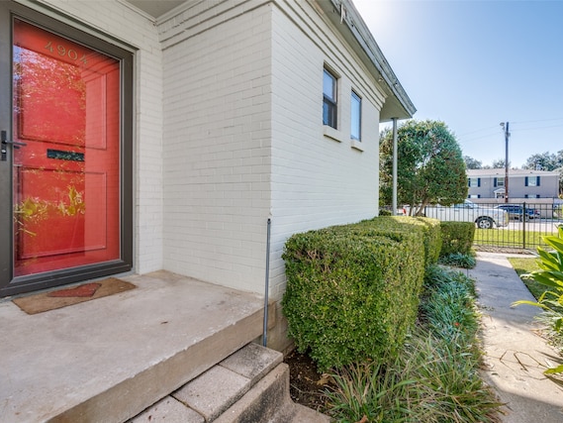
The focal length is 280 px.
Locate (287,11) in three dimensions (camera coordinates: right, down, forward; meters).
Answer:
(0.07, -2.10, 2.92)

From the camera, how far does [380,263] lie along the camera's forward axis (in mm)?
2155

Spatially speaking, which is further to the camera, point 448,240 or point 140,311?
point 448,240

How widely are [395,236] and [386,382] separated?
1.40m

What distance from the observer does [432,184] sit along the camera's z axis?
835cm

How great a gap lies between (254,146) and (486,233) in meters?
12.3

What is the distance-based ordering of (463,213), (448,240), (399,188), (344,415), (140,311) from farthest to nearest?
(463,213)
(399,188)
(448,240)
(140,311)
(344,415)

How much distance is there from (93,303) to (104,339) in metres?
0.78

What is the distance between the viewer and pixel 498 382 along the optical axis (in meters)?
2.33

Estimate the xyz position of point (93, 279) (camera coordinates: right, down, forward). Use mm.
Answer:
(-2022, 739, 3086)

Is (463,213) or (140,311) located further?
(463,213)

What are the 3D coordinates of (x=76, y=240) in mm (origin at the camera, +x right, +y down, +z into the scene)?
(-2191, 309, 3076)

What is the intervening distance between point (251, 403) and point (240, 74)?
2900 millimetres

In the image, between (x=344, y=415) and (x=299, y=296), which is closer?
(x=344, y=415)

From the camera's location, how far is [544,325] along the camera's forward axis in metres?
3.27

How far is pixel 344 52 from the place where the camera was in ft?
13.9

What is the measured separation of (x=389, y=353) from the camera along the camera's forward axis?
228 cm

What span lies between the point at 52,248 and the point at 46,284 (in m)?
0.37

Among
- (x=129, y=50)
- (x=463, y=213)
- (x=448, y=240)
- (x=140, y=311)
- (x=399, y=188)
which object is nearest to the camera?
(x=140, y=311)

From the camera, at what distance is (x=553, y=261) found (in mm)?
2856

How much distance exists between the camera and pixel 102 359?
5.33 ft

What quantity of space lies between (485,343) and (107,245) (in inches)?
174

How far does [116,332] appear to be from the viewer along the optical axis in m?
1.96
